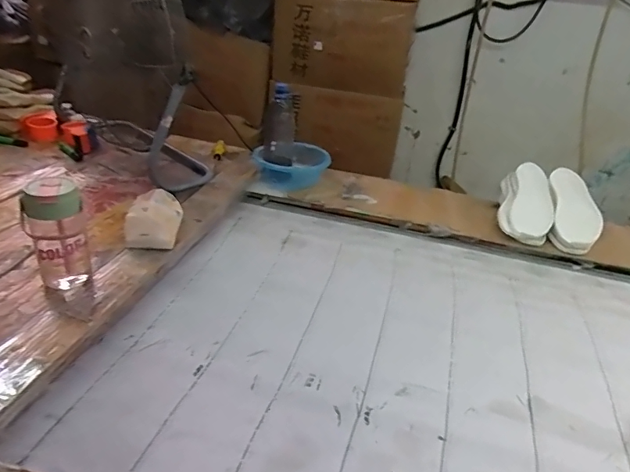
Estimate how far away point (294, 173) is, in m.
1.27
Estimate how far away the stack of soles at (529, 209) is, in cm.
123.0
